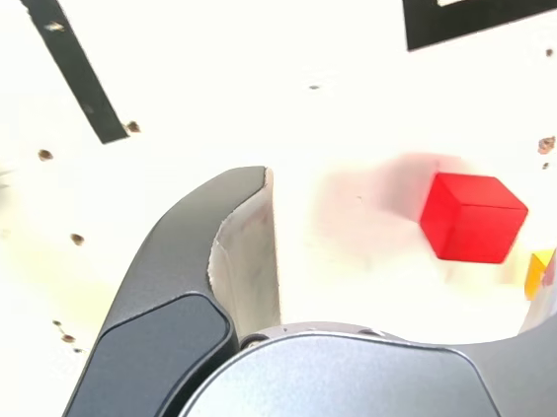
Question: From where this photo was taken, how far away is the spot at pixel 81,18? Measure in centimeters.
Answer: ~20.2 centimeters

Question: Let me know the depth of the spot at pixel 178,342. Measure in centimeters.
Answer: ~6.5 centimeters

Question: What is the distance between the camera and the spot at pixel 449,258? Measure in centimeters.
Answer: ~23.4 centimeters

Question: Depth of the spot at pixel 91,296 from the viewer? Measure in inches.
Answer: ~12.2 inches

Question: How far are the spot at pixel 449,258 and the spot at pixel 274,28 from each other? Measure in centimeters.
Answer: ~16.7 centimeters

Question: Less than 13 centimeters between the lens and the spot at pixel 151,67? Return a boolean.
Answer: false

